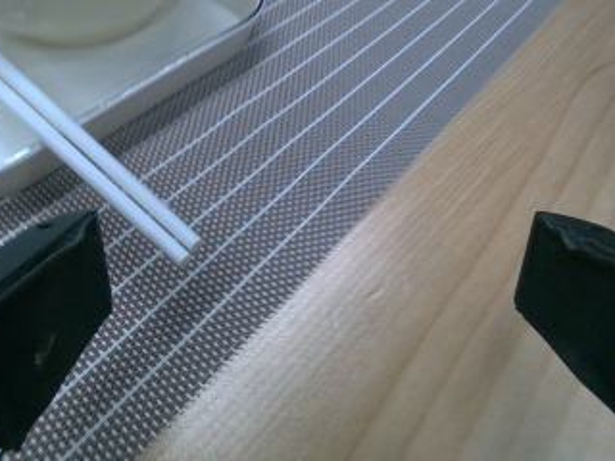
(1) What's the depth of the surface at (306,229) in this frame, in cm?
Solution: 13.4 centimetres
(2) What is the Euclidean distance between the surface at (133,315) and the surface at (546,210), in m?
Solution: 0.140 metres
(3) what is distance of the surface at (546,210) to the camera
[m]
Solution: 0.149 metres
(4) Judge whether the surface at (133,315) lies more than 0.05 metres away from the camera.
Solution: yes
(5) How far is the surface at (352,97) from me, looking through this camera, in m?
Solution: 0.169 metres
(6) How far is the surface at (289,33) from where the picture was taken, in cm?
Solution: 18.7 centimetres
